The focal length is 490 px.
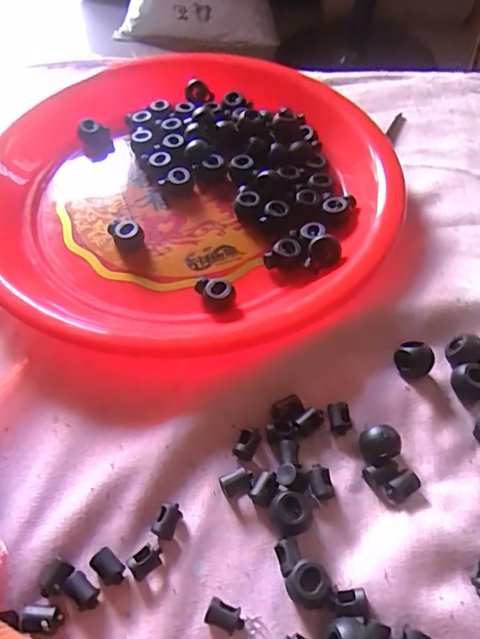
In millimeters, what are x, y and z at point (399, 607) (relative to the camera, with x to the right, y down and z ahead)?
(61, 112, 192)

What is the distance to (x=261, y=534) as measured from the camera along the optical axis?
209 mm

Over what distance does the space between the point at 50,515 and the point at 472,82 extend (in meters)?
0.413

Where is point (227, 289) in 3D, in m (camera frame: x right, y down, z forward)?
(-0.007, -0.016, 0.266)

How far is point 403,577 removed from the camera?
197 mm

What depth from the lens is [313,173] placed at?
322 millimetres

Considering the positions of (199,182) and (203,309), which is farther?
(199,182)

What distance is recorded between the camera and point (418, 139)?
0.361 m

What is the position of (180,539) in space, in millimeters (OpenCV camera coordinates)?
(-25, 94, 205)

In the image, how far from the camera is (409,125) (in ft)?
1.214

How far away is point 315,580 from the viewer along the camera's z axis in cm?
18.9

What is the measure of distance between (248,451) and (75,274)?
0.486 feet

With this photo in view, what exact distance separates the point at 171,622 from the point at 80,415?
9.9cm

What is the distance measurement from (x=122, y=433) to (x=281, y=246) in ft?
0.451

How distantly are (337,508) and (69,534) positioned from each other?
11.6cm

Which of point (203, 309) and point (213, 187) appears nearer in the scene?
point (203, 309)

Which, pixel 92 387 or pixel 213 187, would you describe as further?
pixel 213 187

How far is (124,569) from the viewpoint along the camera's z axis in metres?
0.196

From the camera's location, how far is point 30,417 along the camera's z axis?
234 millimetres

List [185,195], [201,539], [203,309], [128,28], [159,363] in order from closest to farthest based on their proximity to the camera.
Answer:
[201,539] < [159,363] < [203,309] < [185,195] < [128,28]

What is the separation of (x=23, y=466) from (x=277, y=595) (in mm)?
125

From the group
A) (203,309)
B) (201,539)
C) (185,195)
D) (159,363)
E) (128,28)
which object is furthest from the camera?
(128,28)

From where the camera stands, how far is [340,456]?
0.231 meters
